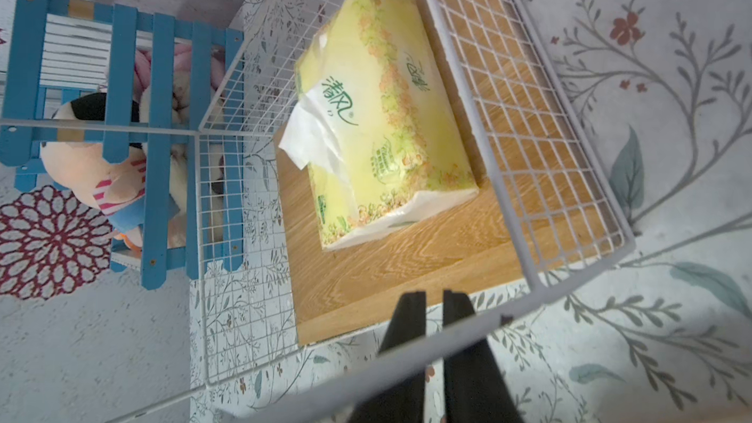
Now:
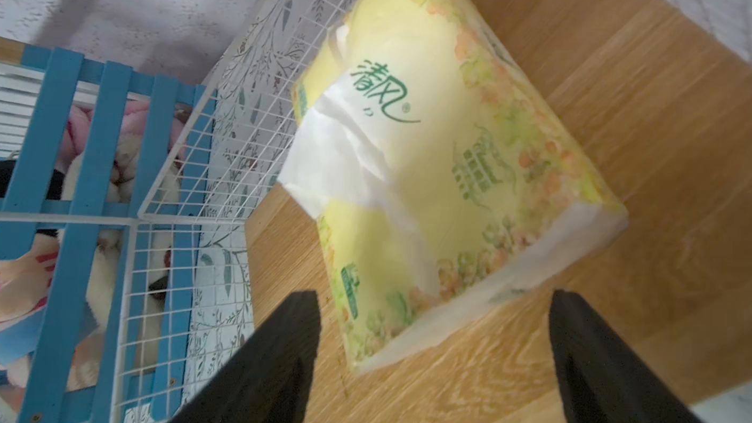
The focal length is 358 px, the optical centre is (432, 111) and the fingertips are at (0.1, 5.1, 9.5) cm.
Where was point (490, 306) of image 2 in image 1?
[399, 226]
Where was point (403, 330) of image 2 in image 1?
[345, 235]
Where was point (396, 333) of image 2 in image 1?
[342, 235]
